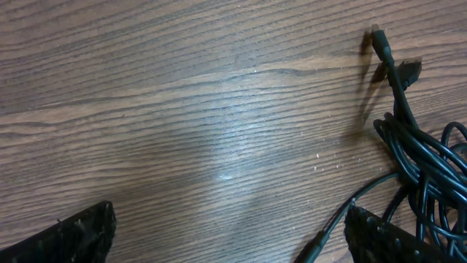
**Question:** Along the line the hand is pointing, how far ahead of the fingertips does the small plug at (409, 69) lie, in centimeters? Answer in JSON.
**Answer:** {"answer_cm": 13.4}

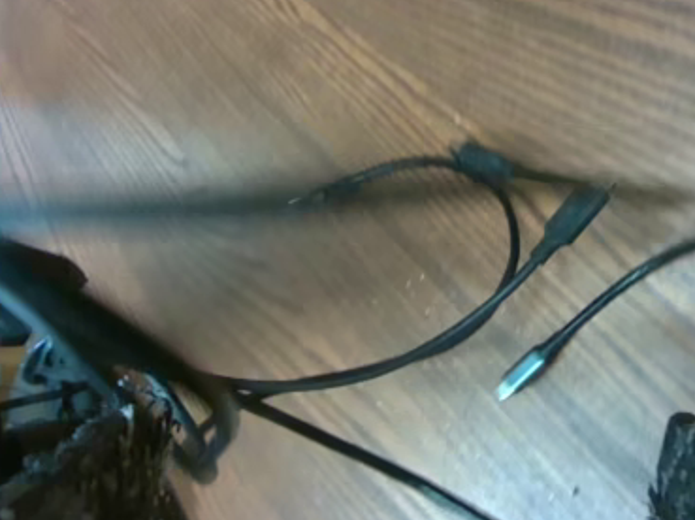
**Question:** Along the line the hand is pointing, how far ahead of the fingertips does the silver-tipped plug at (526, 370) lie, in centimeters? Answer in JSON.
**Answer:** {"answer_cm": 17.2}

